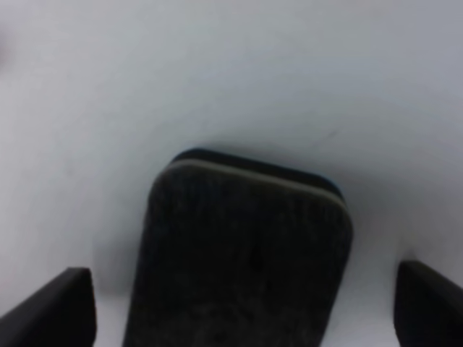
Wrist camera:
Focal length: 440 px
### What is the separation between the fingertips and the black eraser block seen at <242, 252> (cm)? Answer in JSON.
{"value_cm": 1.3}

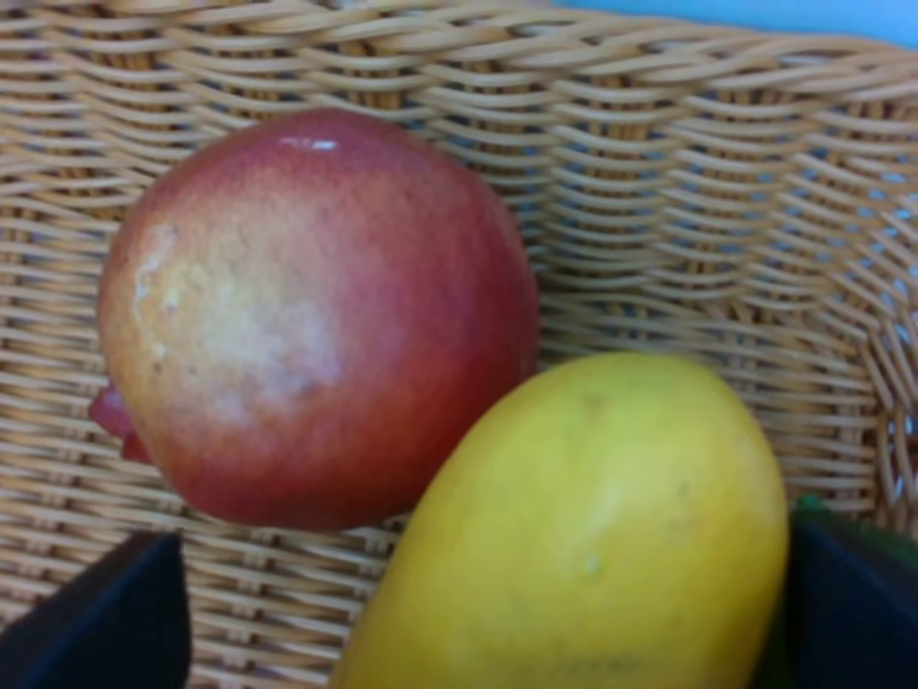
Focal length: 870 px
### What is the separation between the fingertips and the red pomegranate seen at <309, 316> (cm)? Answer in JSON.
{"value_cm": 4.5}

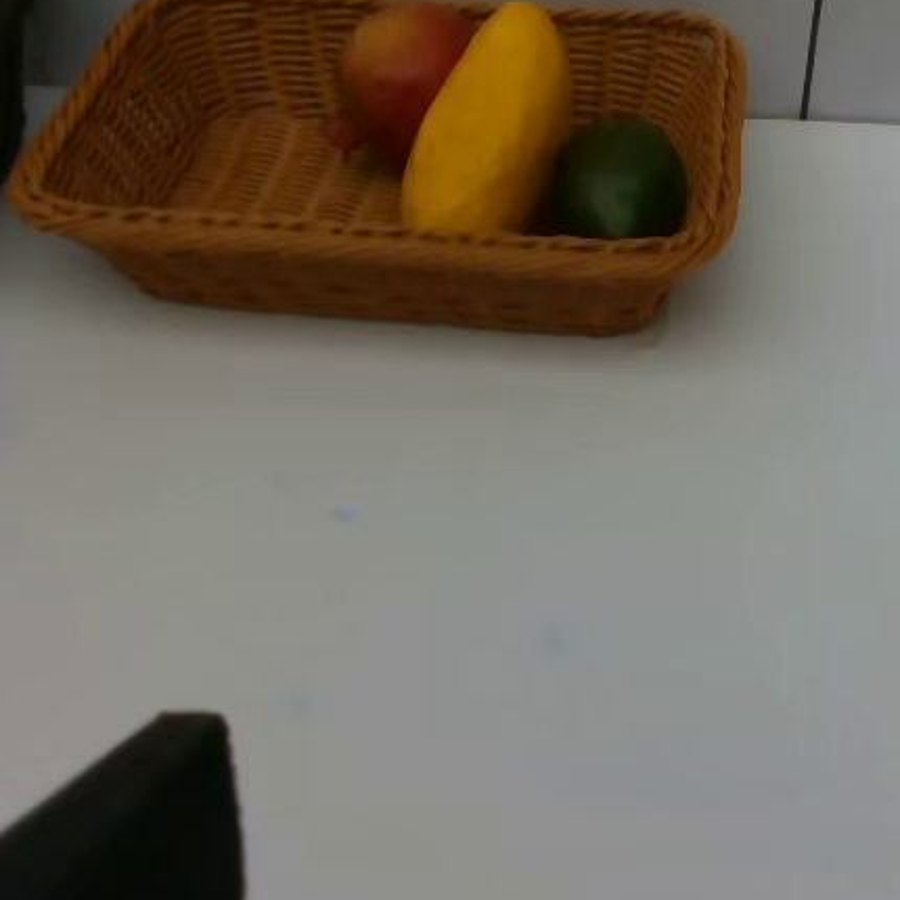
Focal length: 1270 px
### What is the separation between the fingertips and the tan basket seen at <218, 250> (cm)? Answer in JSON.
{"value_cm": 42.9}

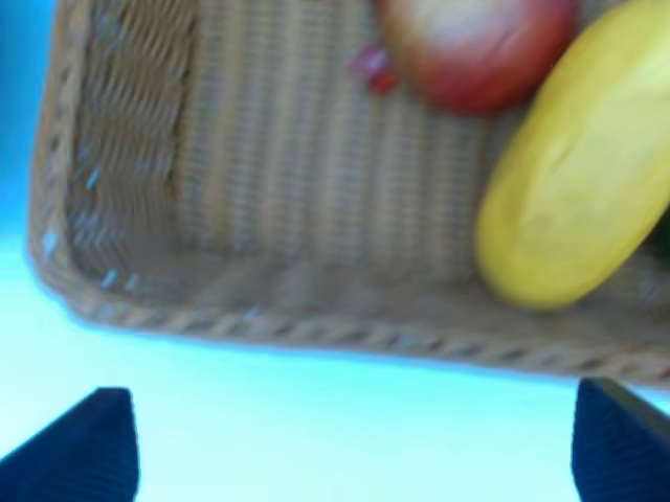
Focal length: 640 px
### What is the separation between the fingertips and the pomegranate (cm)? Answer in JSON.
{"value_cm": 17.0}

